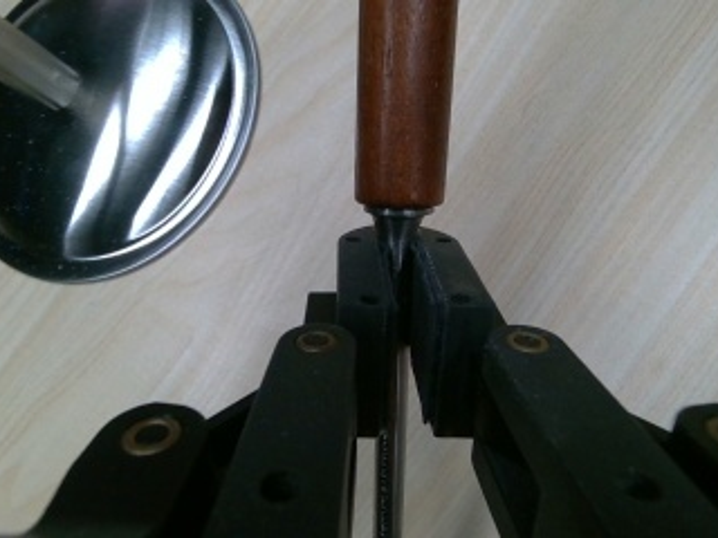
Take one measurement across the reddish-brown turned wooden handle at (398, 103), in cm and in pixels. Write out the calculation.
Physical size ≈ 1.7 cm
Opposite edges: (357, 102), (449, 105)
Size in the image = √((449 - 357)² + (105 - 102)²) = 92 px
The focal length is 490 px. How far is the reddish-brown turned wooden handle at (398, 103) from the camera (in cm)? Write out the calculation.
Distance from the camera = focal length · physical size / size in the image = 490 · 1.7 / 92 = 9.1 cm
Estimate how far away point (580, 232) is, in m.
0.157
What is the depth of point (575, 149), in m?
0.162
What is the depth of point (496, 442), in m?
0.076
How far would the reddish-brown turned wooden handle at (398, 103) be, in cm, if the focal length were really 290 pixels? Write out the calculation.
Distance from the camera = focal length · physical size / size in the image = 290 · 1.7 / 92 = 5.4 cm
